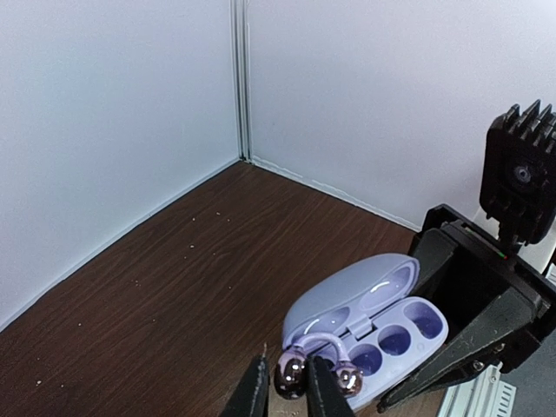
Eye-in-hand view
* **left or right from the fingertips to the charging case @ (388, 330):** right
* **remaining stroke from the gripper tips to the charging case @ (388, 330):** 1.4cm
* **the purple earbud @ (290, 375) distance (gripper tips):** 0.9cm
